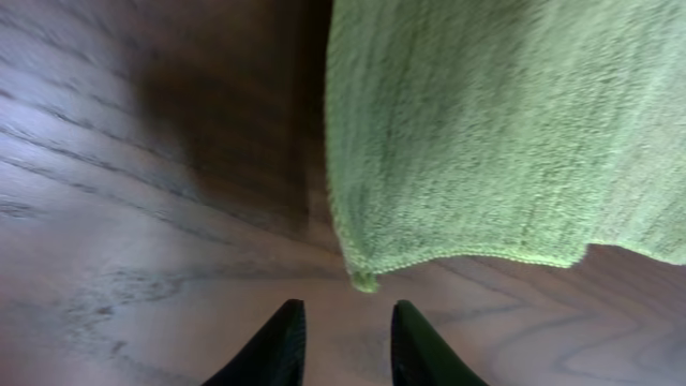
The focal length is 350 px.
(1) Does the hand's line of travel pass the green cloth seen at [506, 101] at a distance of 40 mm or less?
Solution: No
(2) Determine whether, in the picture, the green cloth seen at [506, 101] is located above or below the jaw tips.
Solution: In the picture, the green cloth seen at [506, 101] is above the jaw tips.
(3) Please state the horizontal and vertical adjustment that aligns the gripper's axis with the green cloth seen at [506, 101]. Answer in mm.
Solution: It's 56 mm right and 49 mm up in the gripper's frame.
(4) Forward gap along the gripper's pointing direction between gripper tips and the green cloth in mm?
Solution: Around 49 mm forward.
